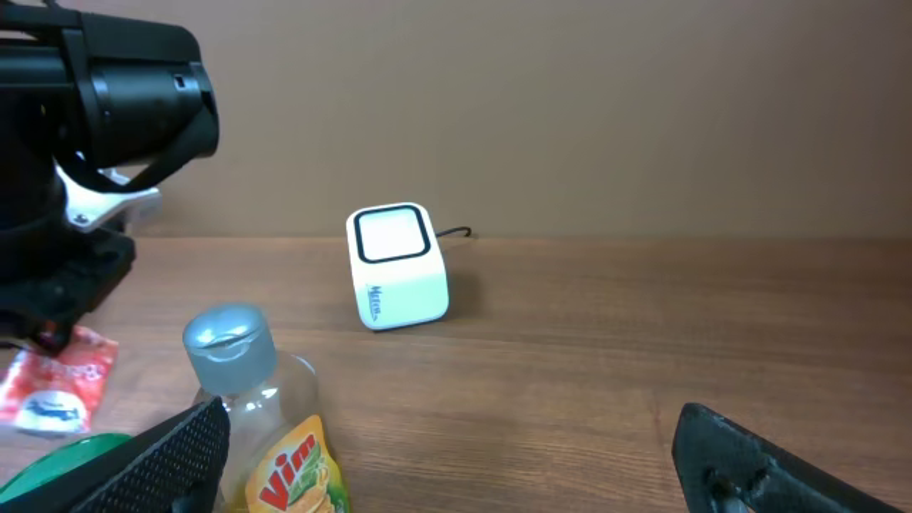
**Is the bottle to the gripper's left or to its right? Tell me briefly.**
Left, as far as I can tell.

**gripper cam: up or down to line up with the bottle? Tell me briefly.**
That's a move down.

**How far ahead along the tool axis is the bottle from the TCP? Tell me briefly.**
Around 6.2 cm to go.

